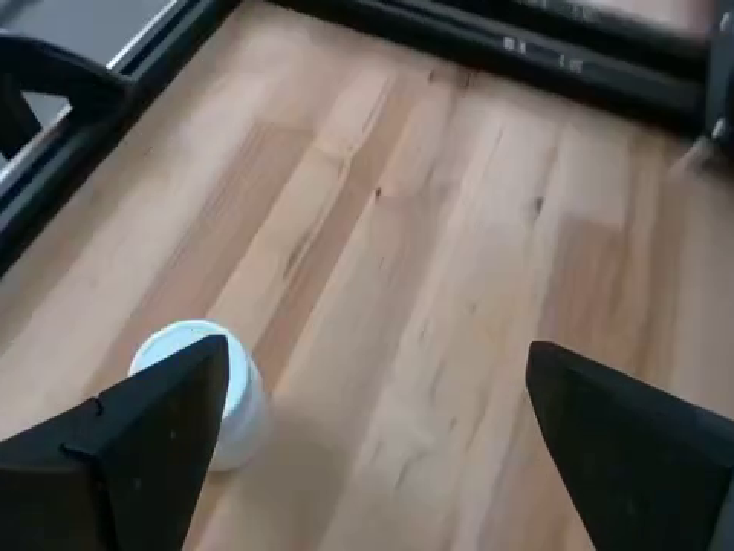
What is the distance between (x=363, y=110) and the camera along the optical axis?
30.3cm

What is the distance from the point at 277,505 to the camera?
0.637 feet

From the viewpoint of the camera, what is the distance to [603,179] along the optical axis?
29.5cm

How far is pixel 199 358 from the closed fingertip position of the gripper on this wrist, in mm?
41

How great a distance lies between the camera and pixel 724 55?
1.039 feet

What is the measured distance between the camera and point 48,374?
207mm

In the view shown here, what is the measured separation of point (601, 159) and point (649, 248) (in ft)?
0.207

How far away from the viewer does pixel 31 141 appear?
25.8 centimetres

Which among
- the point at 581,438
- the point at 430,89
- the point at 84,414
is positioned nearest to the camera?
the point at 84,414

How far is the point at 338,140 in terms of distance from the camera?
0.289 metres

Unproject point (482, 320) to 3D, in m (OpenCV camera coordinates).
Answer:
(0.056, 0.022, 0.244)

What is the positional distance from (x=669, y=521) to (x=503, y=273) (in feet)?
0.629

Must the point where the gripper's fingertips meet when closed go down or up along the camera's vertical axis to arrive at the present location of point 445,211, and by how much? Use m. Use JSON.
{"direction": "up", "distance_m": 0.055}

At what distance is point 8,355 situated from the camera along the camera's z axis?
0.687 ft

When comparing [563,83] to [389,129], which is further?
[563,83]

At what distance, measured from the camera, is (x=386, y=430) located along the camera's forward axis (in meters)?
0.213

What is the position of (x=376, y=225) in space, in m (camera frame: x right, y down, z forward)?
(0.005, -0.026, 0.264)

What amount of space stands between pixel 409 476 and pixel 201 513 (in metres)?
0.085

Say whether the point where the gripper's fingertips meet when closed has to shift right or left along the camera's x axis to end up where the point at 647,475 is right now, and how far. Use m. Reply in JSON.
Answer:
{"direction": "right", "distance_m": 0.037}

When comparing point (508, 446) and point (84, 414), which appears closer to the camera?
point (84, 414)

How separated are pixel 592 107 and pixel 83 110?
1.001 feet

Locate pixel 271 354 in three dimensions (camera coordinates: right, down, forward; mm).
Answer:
(-44, 36, 224)

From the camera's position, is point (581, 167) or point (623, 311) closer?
point (623, 311)

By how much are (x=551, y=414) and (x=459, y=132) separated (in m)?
0.233

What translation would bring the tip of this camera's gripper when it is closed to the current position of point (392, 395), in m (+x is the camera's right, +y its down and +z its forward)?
(0.007, 0.033, 0.111)

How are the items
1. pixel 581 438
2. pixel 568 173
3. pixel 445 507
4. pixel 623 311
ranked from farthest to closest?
pixel 568 173 → pixel 623 311 → pixel 445 507 → pixel 581 438

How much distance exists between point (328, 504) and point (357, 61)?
26.4 centimetres
